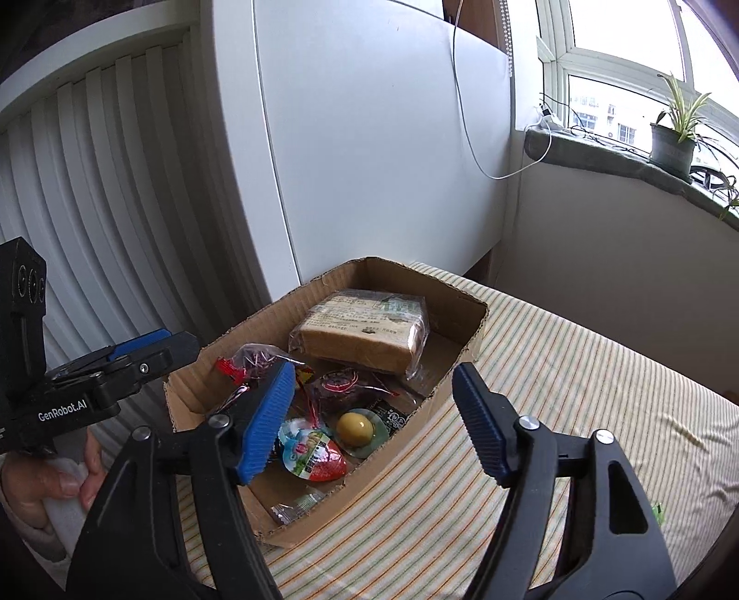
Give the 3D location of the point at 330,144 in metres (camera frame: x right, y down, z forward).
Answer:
(-0.039, -0.143, 0.248)

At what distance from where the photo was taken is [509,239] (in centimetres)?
69.9

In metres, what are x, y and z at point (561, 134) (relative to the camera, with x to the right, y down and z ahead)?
(0.459, -0.379, 0.493)

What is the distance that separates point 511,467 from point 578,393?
0.738 ft

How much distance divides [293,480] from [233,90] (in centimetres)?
29.3

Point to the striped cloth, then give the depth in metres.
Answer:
(578,393), 0.205 metres

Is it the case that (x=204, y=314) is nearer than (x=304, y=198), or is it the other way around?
(x=304, y=198)

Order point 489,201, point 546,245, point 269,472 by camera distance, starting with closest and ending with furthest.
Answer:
point 269,472 → point 489,201 → point 546,245

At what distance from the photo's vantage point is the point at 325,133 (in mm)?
238

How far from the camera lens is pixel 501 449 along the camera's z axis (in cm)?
6.3

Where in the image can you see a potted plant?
(675, 139)

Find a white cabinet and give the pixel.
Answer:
[370, 162]

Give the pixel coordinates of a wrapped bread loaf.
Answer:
[360,333]

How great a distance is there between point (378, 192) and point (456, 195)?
20.1 cm

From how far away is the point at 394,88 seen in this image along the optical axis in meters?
0.271

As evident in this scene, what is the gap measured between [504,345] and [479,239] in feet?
1.290

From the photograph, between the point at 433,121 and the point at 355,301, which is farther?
the point at 433,121

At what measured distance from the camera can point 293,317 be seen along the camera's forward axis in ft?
0.911

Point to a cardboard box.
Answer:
[471, 319]

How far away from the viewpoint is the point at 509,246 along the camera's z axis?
0.711 metres

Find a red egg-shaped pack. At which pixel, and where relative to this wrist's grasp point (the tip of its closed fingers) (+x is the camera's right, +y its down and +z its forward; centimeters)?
(314, 455), offset (-4.0, 7.8, 4.3)

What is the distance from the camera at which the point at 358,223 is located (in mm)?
319

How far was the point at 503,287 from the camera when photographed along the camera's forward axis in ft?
2.570
